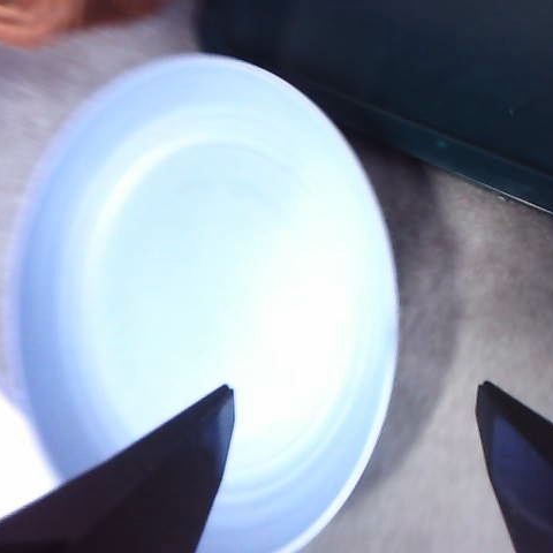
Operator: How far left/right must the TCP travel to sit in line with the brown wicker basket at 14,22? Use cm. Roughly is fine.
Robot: Left by 13 centimetres
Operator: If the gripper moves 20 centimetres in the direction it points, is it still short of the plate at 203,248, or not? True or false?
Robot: False
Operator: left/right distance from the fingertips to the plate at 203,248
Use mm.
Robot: Left by 66 millimetres
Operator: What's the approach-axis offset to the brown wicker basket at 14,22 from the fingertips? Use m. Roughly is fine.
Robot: 0.12 metres
